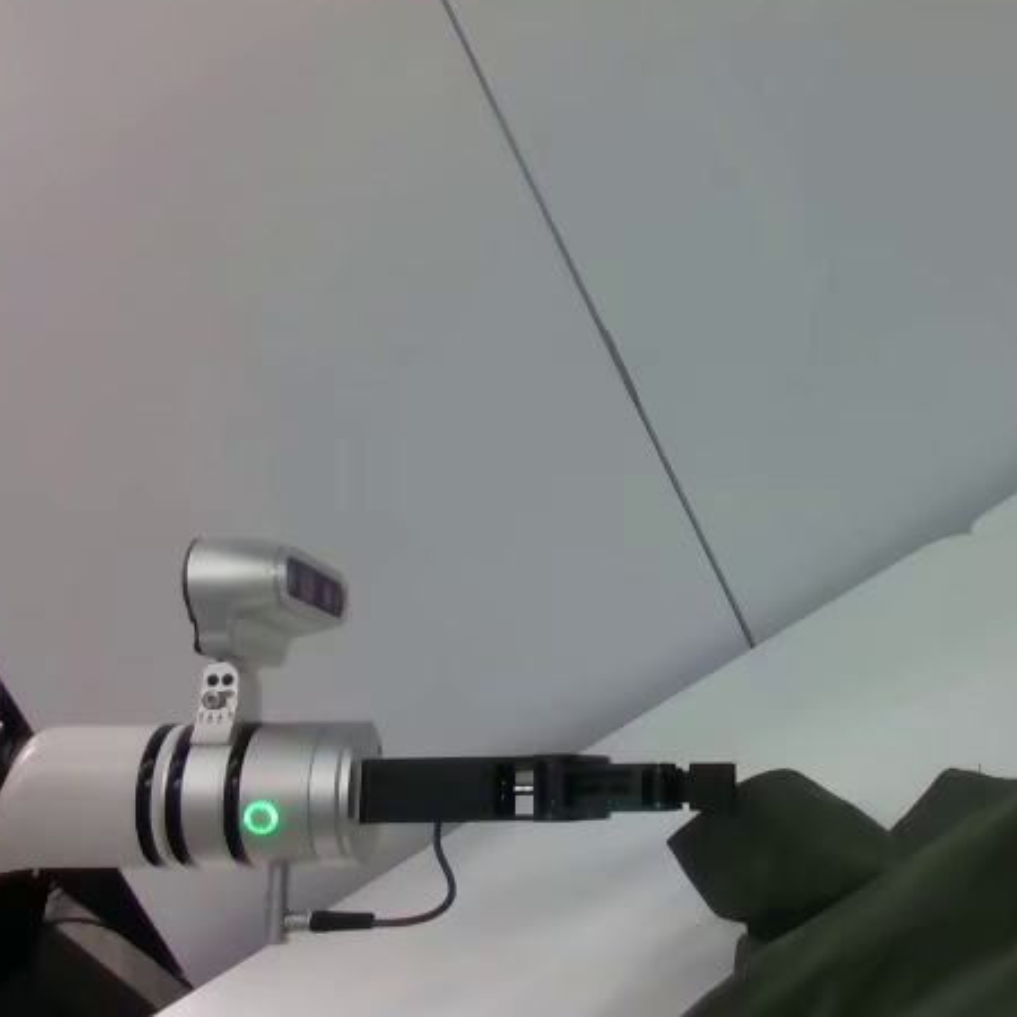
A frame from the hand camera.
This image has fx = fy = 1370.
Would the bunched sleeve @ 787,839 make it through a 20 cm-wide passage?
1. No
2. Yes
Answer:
2. Yes
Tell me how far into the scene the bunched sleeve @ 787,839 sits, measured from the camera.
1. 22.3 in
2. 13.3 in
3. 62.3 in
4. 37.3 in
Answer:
1. 22.3 in
